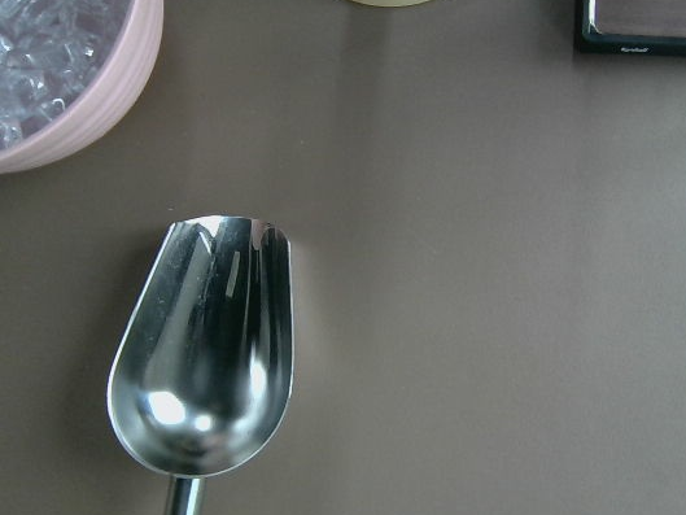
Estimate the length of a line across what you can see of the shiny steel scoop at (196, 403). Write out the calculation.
Real span ≈ 9.7 cm
Edge pixels: (111, 369), (274, 434)
Span in pixels = √((274 − 111)² + (434 − 369)²) = 175 px
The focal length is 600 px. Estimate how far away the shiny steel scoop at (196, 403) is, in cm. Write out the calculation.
Distance from the camera = focal length × real span / span in pixels = 600 × 9.7 / 175 = 33.3 cm
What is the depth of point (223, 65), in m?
0.372
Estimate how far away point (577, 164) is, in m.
0.372
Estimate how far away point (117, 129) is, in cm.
37.1
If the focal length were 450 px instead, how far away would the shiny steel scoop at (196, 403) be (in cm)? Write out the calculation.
Distance from the camera = focal length × real span / span in pixels = 450 × 9.7 / 175 = 24.9 cm
